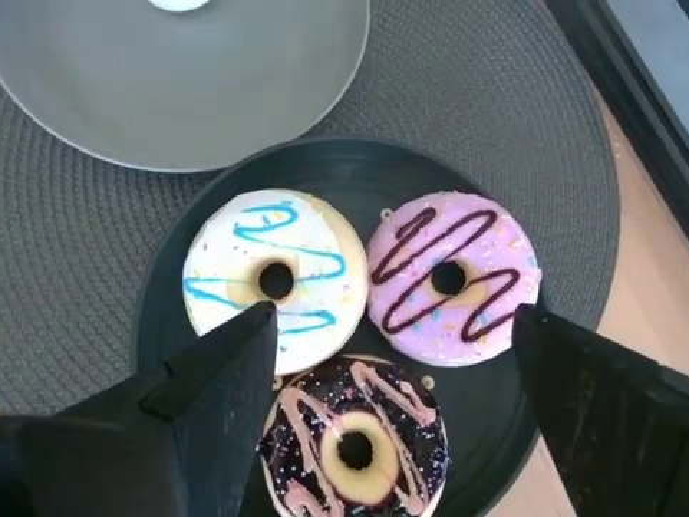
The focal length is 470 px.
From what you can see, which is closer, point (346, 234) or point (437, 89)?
point (346, 234)

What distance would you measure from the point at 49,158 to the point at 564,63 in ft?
0.98

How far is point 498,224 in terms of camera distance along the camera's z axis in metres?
0.21

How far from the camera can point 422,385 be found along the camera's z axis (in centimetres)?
21.2

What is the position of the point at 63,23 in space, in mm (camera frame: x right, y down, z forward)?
(-149, -125, 247)

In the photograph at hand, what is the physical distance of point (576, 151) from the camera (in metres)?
0.27

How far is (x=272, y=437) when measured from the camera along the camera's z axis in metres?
0.19

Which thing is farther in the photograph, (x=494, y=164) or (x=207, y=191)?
(x=494, y=164)

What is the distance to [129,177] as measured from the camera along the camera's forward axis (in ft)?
0.79

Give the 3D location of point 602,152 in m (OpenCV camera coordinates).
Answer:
(0.156, -0.064, 0.276)

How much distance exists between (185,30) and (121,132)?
0.227 feet

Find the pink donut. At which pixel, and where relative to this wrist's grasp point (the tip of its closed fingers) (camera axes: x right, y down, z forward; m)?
(452, 280), offset (0.039, -0.008, 0.112)

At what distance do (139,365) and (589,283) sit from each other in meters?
0.24

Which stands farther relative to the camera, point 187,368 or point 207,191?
point 207,191

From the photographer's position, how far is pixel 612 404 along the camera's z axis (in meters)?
0.07

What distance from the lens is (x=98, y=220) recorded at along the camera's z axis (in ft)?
0.77

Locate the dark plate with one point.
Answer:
(168, 287)

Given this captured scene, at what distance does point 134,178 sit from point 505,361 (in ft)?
0.70

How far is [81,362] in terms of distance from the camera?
221 millimetres

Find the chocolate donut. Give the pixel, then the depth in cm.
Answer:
[355,438], 20.1 cm

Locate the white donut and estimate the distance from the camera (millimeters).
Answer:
(276, 280), 208 millimeters
